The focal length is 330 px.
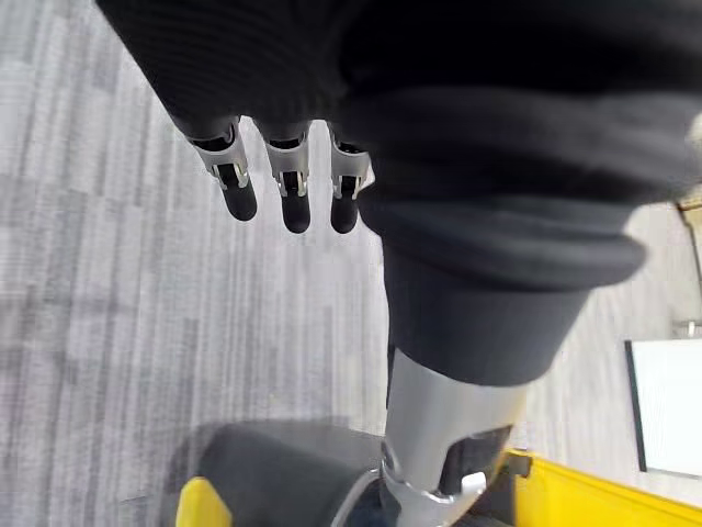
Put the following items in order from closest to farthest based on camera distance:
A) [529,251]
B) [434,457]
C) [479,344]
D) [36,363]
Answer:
[529,251], [479,344], [434,457], [36,363]

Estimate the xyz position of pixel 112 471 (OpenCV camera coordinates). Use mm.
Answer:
(-312, 248, 422)

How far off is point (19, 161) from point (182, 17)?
53.7cm

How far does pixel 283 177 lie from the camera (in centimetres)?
17.4

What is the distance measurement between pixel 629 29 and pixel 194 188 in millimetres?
583

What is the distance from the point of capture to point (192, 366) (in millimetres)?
492

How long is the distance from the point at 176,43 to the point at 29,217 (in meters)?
0.496

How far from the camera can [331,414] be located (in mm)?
610

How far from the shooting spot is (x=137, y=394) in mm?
449

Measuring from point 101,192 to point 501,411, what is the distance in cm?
55.1

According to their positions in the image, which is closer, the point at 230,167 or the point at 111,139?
the point at 230,167

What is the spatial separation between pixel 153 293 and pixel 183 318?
0.054 metres

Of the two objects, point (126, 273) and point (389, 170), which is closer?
point (389, 170)

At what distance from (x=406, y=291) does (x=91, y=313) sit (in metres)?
0.493

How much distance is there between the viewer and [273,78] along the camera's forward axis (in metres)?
0.069

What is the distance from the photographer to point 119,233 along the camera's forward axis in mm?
464

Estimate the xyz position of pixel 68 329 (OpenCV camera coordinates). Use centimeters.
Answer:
(-36.5, 6.8, 41.9)

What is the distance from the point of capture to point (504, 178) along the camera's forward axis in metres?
0.056

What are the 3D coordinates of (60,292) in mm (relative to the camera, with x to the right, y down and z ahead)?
(-375, 22, 419)

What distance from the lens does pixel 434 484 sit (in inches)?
6.61

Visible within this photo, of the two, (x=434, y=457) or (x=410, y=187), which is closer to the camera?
(x=410, y=187)

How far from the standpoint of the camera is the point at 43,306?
0.408 meters

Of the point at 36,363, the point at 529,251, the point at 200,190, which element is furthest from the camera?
the point at 200,190
